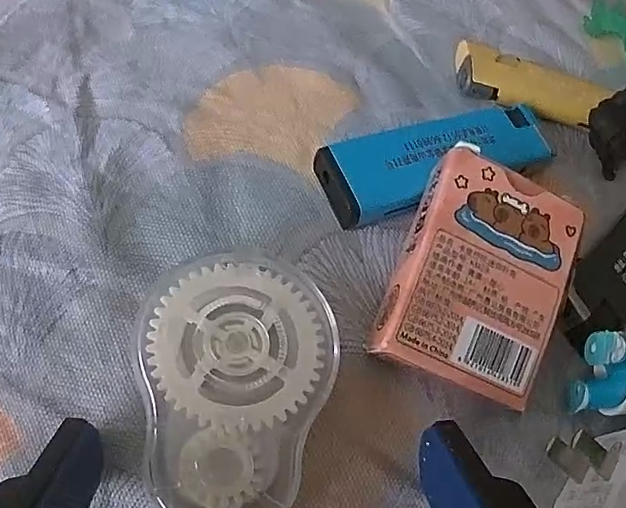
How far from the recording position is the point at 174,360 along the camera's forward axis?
113 millimetres

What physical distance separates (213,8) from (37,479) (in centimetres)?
16.6

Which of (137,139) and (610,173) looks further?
(610,173)

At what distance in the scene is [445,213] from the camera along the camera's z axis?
0.404 ft

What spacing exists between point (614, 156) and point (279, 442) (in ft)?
0.51

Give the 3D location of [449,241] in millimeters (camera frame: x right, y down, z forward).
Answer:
(32, -3, 121)

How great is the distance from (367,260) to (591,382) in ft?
0.23

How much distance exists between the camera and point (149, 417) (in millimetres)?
113

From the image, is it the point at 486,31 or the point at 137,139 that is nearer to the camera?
the point at 137,139

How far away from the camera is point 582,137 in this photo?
0.599 ft

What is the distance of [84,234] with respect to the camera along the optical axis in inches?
5.19

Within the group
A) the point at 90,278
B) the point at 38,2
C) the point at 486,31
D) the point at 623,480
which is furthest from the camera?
the point at 486,31

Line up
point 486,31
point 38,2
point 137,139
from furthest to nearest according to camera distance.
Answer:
1. point 486,31
2. point 38,2
3. point 137,139

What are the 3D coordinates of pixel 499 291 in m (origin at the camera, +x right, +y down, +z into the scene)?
(0.044, 0.008, 0.120)

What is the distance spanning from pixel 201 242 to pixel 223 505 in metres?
0.07

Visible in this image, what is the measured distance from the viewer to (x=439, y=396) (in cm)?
13.0

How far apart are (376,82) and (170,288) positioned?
10.2 cm

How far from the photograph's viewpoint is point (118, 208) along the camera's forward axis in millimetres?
137

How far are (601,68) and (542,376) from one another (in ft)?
0.51

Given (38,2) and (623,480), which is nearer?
(623,480)

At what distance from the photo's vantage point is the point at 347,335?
0.436 ft

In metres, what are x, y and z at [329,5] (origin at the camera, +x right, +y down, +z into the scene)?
(0.008, -0.097, 0.189)

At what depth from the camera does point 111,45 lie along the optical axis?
0.16 metres
